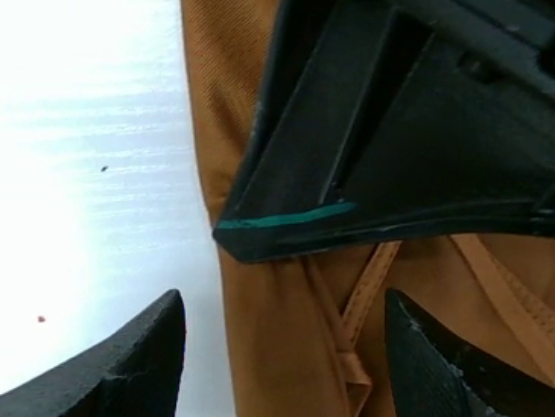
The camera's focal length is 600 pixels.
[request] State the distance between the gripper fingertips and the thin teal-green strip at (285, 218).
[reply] 0.9in
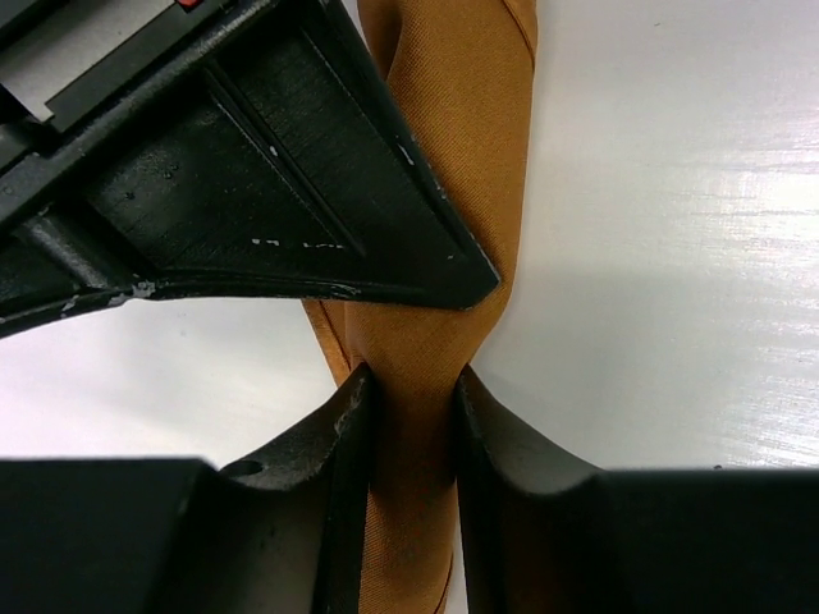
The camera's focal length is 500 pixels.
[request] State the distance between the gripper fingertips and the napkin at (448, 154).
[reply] 2.5in
